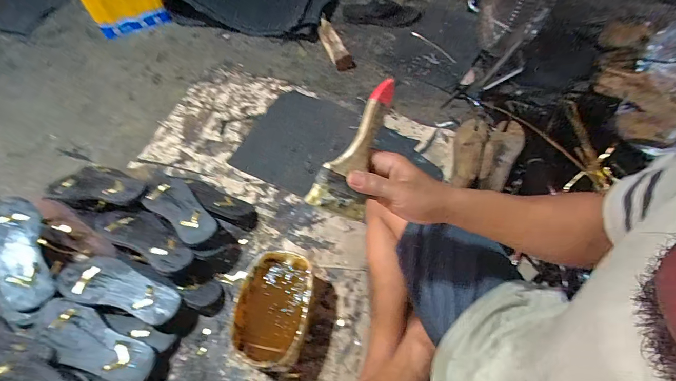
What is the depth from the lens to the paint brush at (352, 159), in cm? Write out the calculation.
Opposite edges: (389, 77), (354, 219)
Actual size parallel to the image plane: about 16.4 cm
Size in the image = sqrt((389 - 354)^2 + (219 - 77)^2) = 146 px
Focal length: about 330 px
Depth = focal length * actual size / size in the image = 330 * 16.4 / 146 = 37.1 cm
